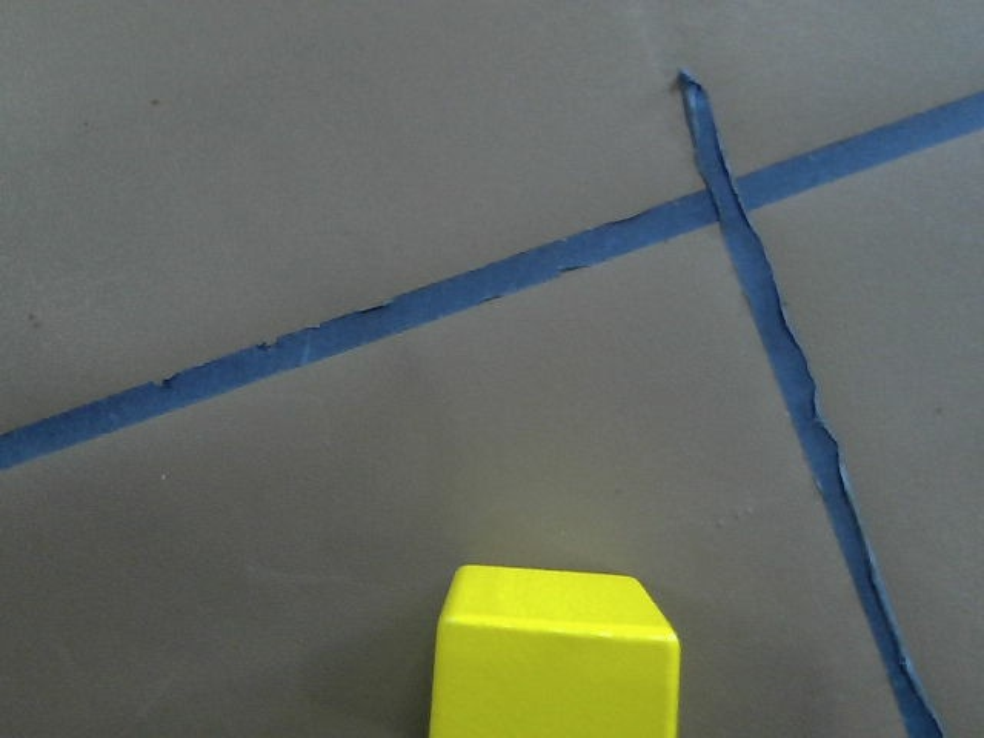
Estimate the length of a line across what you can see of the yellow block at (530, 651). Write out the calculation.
True size ~ 4.8 cm
Edge pixels: (437, 651), (678, 651)
Size in the image = 678 - 437 = 241 px
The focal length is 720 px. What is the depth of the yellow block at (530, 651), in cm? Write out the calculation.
Distance = focal length * true size / size in the image = 720 * 4.8 / 241 = 14.3 cm
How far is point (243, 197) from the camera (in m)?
0.202
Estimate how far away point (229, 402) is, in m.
0.199
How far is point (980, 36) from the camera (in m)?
0.197
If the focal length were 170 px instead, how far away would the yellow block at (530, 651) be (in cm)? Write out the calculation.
Distance = focal length * true size / size in the image = 170 * 4.8 / 241 = 3.4 cm
